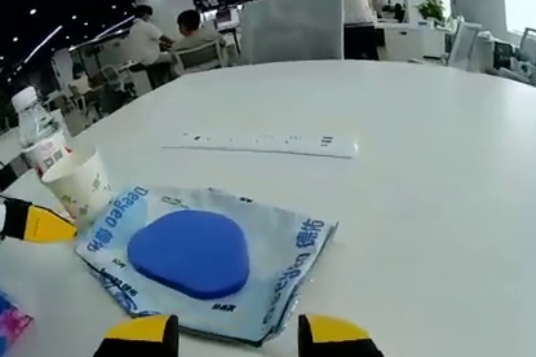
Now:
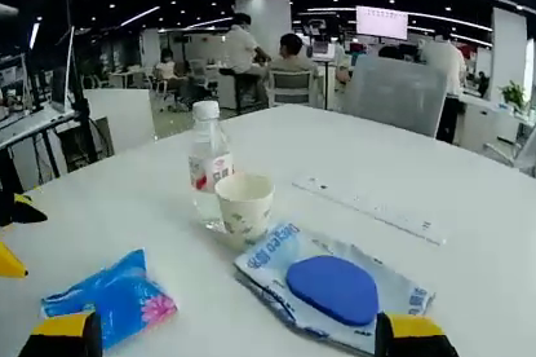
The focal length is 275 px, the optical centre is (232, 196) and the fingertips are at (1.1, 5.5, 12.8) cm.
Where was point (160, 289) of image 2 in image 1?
[10, 300]
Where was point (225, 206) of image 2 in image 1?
[55, 190]
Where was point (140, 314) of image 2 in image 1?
out of view
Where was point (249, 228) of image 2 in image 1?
[85, 207]
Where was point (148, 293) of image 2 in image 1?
[2, 308]
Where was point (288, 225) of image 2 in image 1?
[134, 189]
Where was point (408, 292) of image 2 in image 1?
[293, 231]
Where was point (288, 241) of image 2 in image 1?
[133, 208]
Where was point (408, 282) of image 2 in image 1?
[292, 216]
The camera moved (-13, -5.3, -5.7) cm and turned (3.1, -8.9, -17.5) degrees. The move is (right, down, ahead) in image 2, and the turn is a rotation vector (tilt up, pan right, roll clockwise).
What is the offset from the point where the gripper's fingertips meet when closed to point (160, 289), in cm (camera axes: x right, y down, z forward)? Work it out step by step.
Same point in image 1: (10, 300)
Lens distortion: too large to triangulate
Depth by eye ~ 26.9 cm
Right of the camera ~ -7.5 cm
Down from the camera ~ 9.7 cm
Offset = (right, down, depth) - fingertips = (-7.5, 9.7, 26.9) - (1.1, 5.5, 12.8) = (-8.6, 4.2, 14.1) cm
Would the fingertips close on that exact spot? no
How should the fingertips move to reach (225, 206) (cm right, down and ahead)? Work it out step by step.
Same point in image 1: (55, 190)
Lens distortion: too large to triangulate
Depth by eye ~ 32.1 cm
Right of the camera = (x - centre x) * depth / focal length = (225 - 232) * 32.1 / 275 = -0.8 cm
Down from the camera = (y - centre y) * depth / focal length = (206 - 196) * 32.1 / 275 = 1.2 cm
Offset = (right, down, depth) - fingertips = (-0.8, 1.2, 32.1) - (1.1, 5.5, 12.8) = (-1.9, -4.3, 19.3) cm
Would the fingertips close on that exact spot? no
